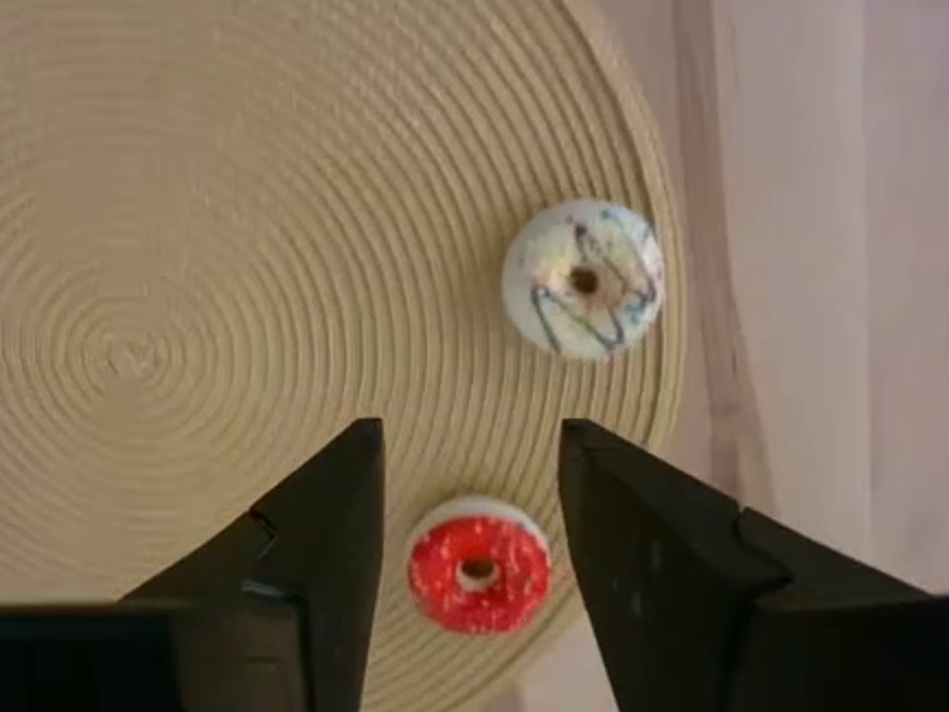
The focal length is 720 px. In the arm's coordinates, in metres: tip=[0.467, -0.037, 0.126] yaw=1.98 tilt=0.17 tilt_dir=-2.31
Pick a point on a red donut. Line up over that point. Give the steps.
Red donut: pixel (478, 568)
Going straight down, the gripper lands at: (477, 312)
Error right in the picture ≈ 0.003 m
Error up in the picture ≈ -0.087 m
Picture right, in the arm's axes = (cos(yaw), sin(yaw)) = (cos(1.98), sin(1.98)) = (-0.398, 0.917)
Picture up, in the arm's axes = (-sin(yaw), cos(yaw)) = (-0.917, -0.398)
Move = error right · picture right + error up · picture up = 0.003 · (-0.398, 0.917) + (-0.087) · (-0.917, -0.398) = (0.079, 0.037) m
Goal = tip + move = (0.467, -0.037) + (0.079, 0.037) = (0.546, 0.000) m
Length of the move = √(0.079² + 0.037²) = 0.087 m
Lined up before moving (within 0.02 m)? 0.087 ≥ 0.02, so no
